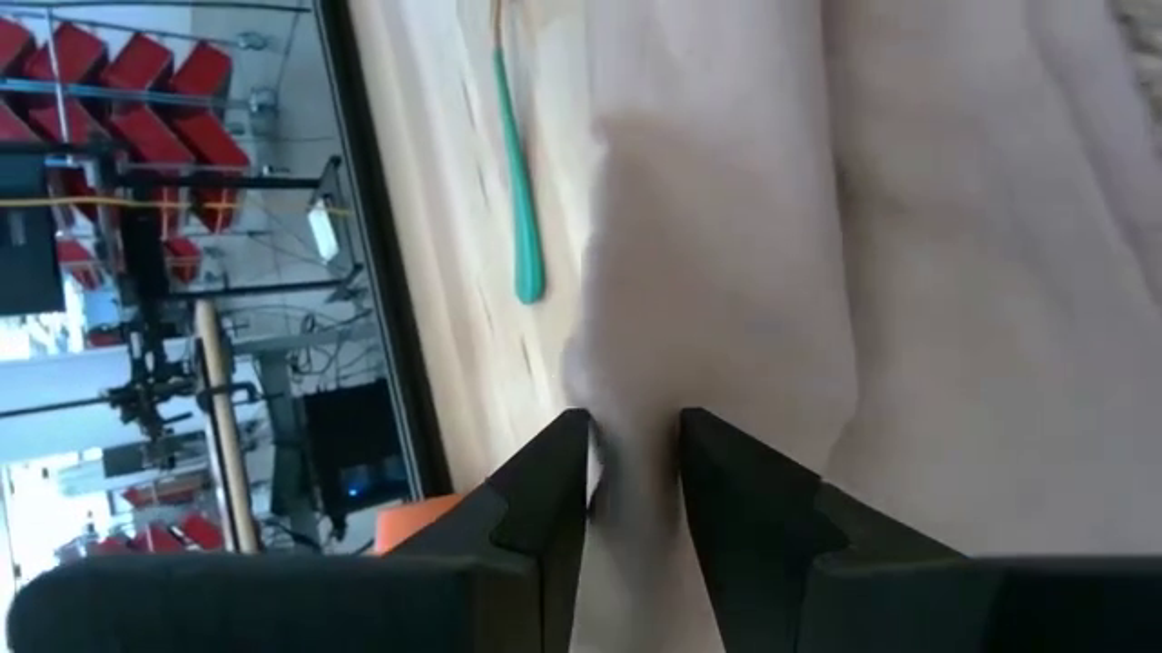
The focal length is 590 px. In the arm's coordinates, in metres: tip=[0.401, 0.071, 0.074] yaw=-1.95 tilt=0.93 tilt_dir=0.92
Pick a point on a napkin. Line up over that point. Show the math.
Napkin: pixel (634, 427)
Going straight down, the gripper lands at: (639, 434)
Gap right in the image ≈ -0.001 m
Gap up in the image ≈ 0.001 m
Image right, in the arm's axes = (cos(yaw), sin(yaw)) = (cos(-1.95), sin(-1.95)) = (-0.370, -0.929)
Image up, in the arm's axes = (-sin(yaw), cos(yaw)) = (0.929, -0.370)
Move = gap right × image right + gap up × image up = -0.001 × (-0.370, -0.929) + 0.001 × (0.929, -0.370) = (0.001, 0.001) m
Goal = tip + move = (0.401, 0.071) + (0.001, 0.001) = (0.402, 0.072) m
Length of the move = √(0.001² + 0.001²) = 0.001 m
Lined up to begin with (within 0.02 m)? 0.001 < 0.02, so yes
